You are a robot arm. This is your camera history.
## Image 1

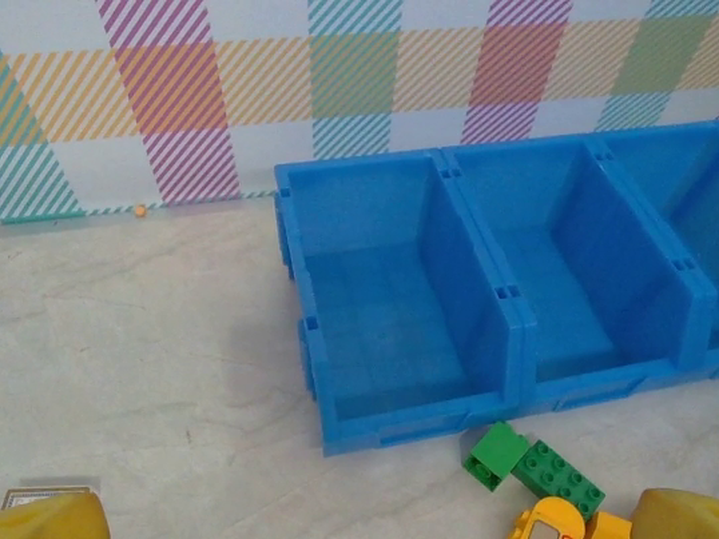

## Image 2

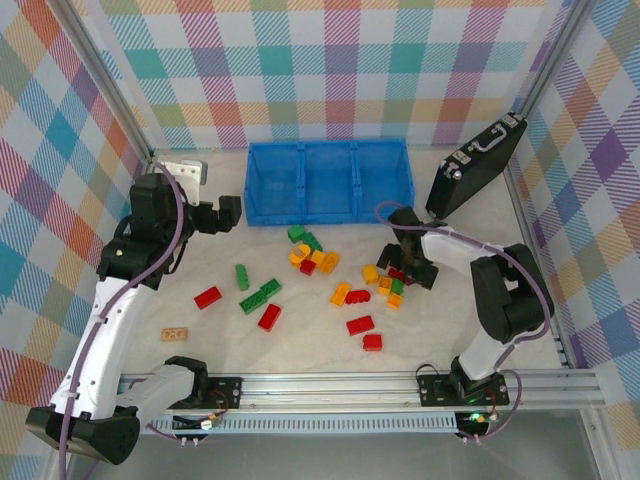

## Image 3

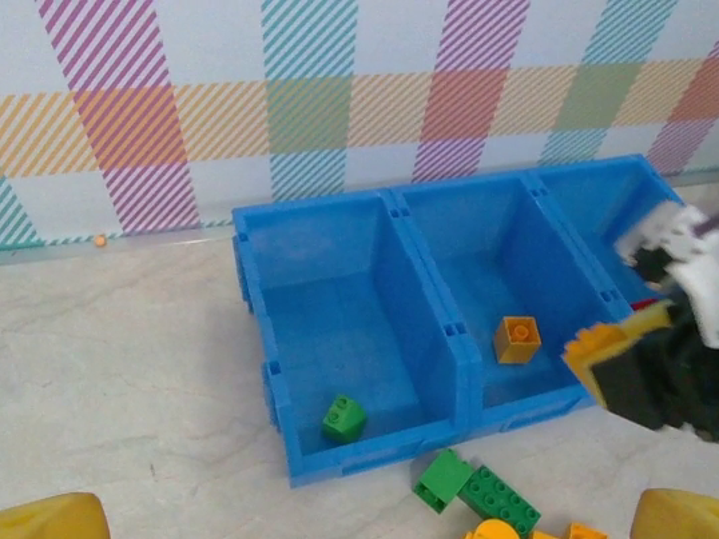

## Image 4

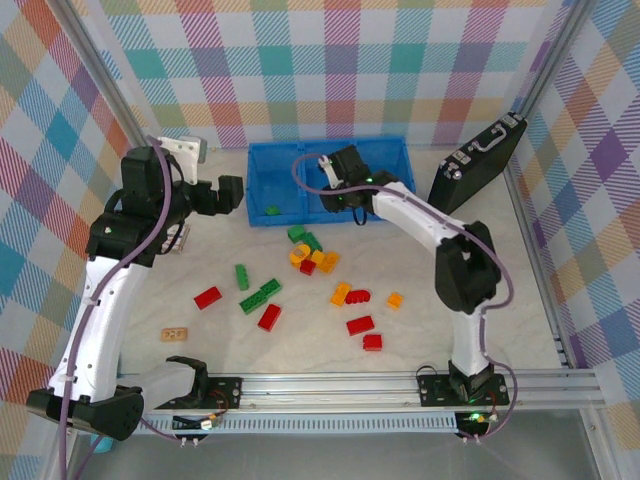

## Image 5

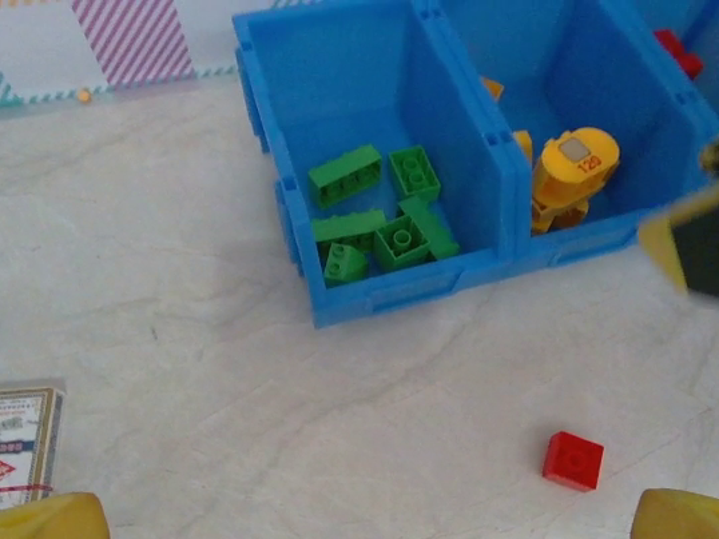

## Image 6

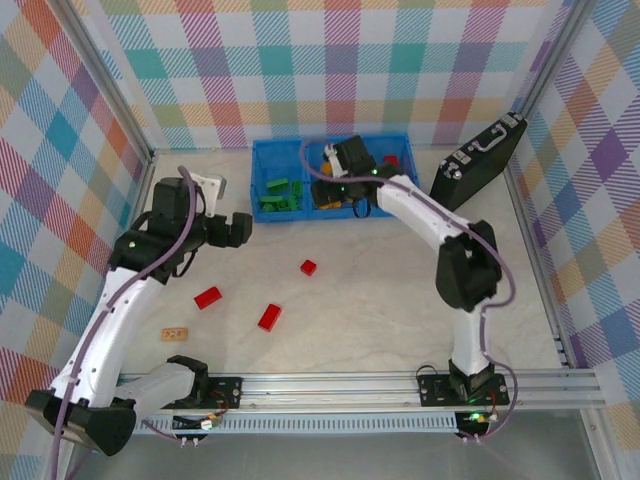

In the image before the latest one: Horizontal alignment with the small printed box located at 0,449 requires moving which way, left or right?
Left.
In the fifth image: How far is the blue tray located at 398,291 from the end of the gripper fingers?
11.3 inches.
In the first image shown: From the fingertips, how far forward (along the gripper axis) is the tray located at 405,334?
14.6 inches.
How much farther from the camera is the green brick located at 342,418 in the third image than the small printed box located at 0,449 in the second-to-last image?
4.3 inches.
